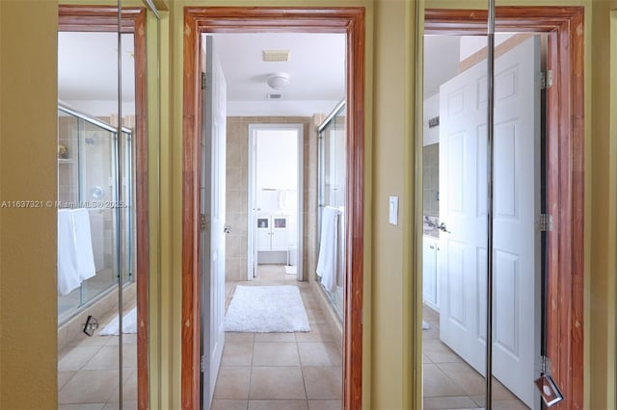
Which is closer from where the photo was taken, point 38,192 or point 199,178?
point 38,192

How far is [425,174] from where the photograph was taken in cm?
126

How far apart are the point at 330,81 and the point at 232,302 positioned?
276 centimetres

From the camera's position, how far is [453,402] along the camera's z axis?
1.11 meters

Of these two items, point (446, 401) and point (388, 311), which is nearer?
point (446, 401)

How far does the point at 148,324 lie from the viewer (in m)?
1.68

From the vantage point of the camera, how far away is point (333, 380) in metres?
2.52

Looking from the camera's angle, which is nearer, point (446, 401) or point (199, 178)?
point (446, 401)

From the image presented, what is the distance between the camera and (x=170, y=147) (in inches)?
69.3

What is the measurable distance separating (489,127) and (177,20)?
1540 mm

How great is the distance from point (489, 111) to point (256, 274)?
514 cm

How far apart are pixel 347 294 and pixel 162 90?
1.34 meters

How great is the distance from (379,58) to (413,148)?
592mm

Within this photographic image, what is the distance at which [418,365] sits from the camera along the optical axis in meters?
1.33

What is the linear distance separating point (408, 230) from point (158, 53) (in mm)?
1385

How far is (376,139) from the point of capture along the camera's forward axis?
1756 mm

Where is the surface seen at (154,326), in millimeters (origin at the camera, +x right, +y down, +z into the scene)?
(-718, 570, 1720)

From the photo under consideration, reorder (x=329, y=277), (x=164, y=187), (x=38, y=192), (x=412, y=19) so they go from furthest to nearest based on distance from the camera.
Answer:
(x=329, y=277) → (x=164, y=187) → (x=412, y=19) → (x=38, y=192)

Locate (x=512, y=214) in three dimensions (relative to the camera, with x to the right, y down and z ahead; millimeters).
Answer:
(425, 19, 768)

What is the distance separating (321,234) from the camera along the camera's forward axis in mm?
4188

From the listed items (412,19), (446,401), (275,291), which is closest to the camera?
(446,401)

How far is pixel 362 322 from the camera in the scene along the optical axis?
5.95 ft

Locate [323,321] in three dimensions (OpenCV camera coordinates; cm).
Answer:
(15, 117, 368)
